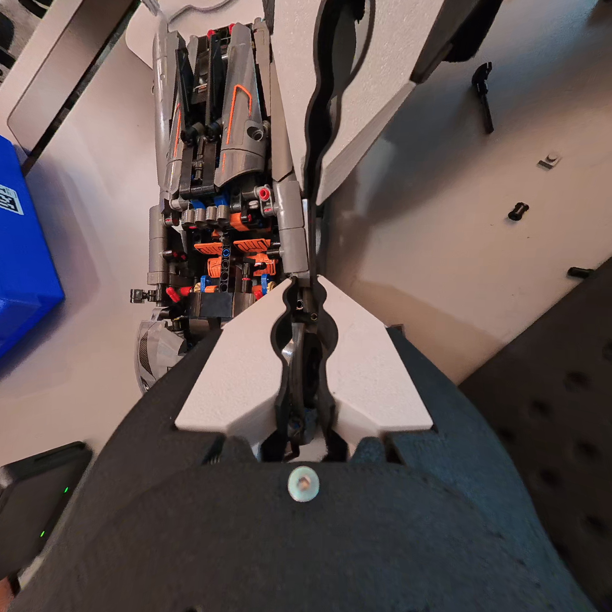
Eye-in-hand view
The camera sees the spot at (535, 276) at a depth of 6.0 inches.
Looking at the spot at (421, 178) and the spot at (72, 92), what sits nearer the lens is the spot at (421, 178).
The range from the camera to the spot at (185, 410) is 2.6 inches.
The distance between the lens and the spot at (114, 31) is 12.1 inches.
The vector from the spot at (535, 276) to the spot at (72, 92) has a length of 20.6 inches.
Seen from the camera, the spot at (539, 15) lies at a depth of 6.5 inches.
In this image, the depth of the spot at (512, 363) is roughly 5.5 inches.
